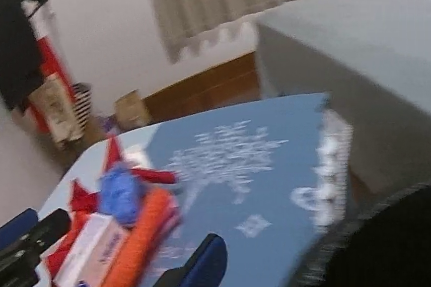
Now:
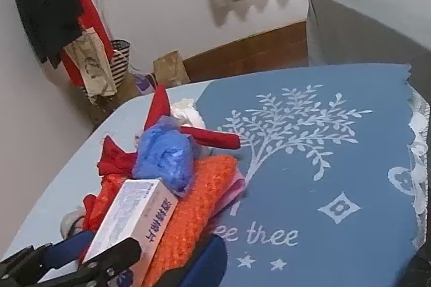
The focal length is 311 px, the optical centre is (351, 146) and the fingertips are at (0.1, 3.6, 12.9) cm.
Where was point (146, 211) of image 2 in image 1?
[100, 242]
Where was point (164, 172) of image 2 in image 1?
[115, 209]
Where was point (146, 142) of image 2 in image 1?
[104, 184]
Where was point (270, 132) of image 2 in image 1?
[205, 167]
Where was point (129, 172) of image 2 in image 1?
[93, 209]
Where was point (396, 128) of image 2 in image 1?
[305, 154]
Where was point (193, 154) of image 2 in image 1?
[140, 192]
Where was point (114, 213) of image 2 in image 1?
[81, 243]
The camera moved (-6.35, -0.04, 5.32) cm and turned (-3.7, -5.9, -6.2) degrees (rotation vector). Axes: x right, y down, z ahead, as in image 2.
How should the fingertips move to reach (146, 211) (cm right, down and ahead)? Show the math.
Same point in image 1: (100, 242)
Lens distortion: too large to triangulate
Estimated depth ≈ 20.1 cm
Right of the camera ≈ -16.1 cm
Down from the camera ≈ 5.1 cm
Offset = (right, down, depth) - fingertips = (-16.1, 5.1, 20.1) - (0.1, 3.6, 12.9) = (-16.2, 1.5, 7.2) cm
Would closing now pinch that exact spot? no
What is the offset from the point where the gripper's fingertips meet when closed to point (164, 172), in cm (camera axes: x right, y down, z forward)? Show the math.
Same point in image 1: (115, 209)
Lens distortion: too large to triangulate
Estimated depth ≈ 22.9 cm
Right of the camera ≈ -15.9 cm
Down from the camera ≈ 2.2 cm
Offset = (right, down, depth) - fingertips = (-15.9, 2.2, 22.9) - (0.1, 3.6, 12.9) = (-16.0, -1.4, 10.0) cm
Would closing now pinch that exact spot? no
